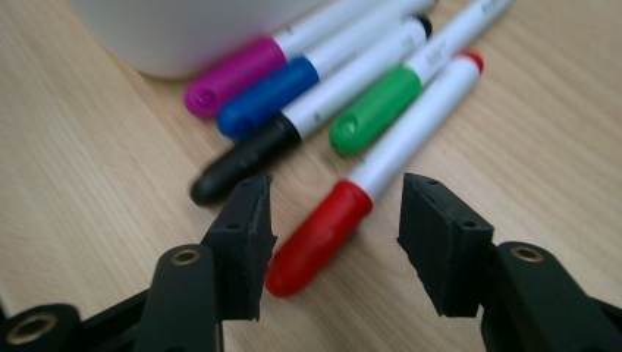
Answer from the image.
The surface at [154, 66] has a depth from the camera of 0.127m.
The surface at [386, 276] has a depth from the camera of 0.120m.
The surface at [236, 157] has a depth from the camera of 0.119m.
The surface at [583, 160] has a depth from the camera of 0.140m.
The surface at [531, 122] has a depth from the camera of 0.147m.
